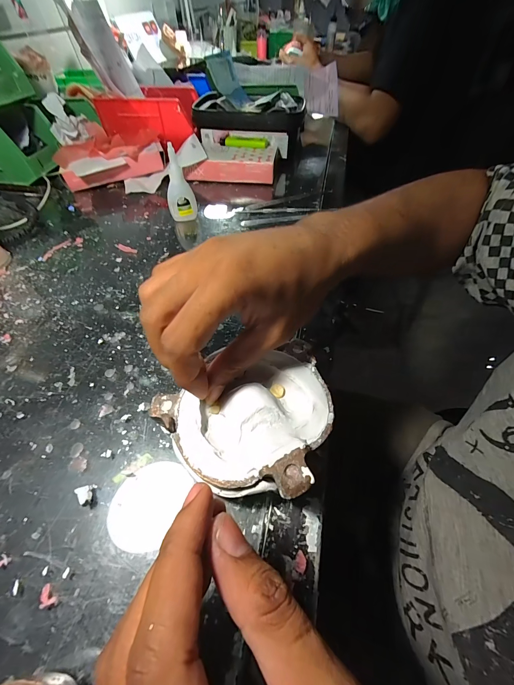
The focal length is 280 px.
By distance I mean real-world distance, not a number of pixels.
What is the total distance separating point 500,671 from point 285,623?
20.5cm

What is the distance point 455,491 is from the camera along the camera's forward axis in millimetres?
246

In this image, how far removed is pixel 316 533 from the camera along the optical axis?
163 millimetres

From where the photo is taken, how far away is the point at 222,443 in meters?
0.171

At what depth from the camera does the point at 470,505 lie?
9.20 inches

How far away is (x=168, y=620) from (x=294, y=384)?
0.441ft

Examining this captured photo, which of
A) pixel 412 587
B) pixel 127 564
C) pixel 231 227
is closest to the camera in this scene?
pixel 127 564

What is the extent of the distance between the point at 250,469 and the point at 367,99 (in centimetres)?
76.1

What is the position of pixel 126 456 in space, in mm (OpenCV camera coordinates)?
(-89, 78, 190)

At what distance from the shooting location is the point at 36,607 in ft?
0.471

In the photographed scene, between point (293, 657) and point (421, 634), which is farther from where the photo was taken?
point (421, 634)

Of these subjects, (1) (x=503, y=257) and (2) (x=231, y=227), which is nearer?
(1) (x=503, y=257)

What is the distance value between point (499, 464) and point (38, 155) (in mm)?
696

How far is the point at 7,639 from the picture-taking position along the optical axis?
0.136 metres

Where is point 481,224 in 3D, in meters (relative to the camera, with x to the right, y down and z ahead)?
(0.205, -0.108, 0.255)

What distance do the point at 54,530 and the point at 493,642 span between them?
292mm

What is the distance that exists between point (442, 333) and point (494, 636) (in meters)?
1.206

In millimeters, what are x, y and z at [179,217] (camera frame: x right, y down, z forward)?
(-105, -169, 378)

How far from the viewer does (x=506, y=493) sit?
0.704 ft

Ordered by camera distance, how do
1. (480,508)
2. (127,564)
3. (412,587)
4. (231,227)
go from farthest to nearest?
1. (231,227)
2. (412,587)
3. (480,508)
4. (127,564)

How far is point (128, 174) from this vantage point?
45.3 centimetres

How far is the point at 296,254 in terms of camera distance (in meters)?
0.160

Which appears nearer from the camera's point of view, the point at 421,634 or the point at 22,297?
the point at 421,634
